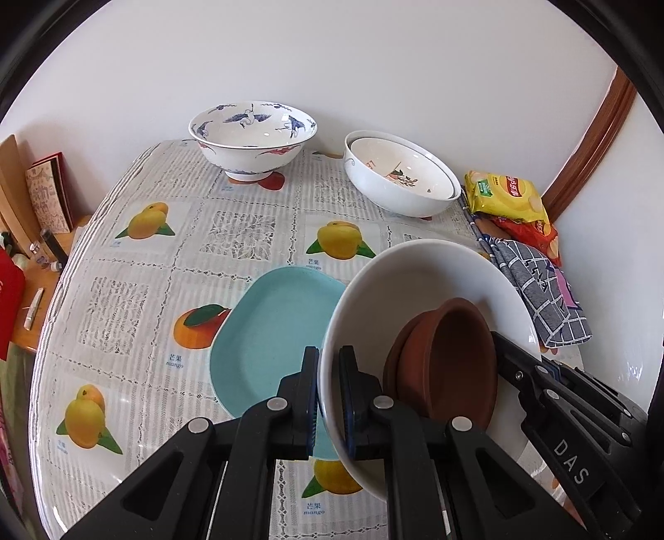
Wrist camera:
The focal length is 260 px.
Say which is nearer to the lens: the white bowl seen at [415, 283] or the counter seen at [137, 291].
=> The white bowl.
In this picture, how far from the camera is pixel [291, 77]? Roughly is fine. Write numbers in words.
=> Thirty-one centimetres.
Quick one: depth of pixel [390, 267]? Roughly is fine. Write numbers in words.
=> Eleven centimetres.
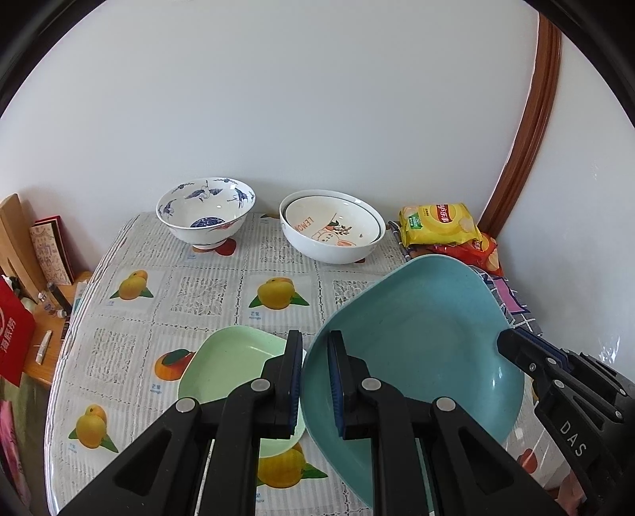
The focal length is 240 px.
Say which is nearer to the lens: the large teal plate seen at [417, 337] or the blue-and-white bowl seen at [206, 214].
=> The large teal plate.
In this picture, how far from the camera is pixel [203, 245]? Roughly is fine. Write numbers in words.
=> Thirty-eight centimetres.
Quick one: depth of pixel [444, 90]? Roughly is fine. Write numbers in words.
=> Thirty-six centimetres.
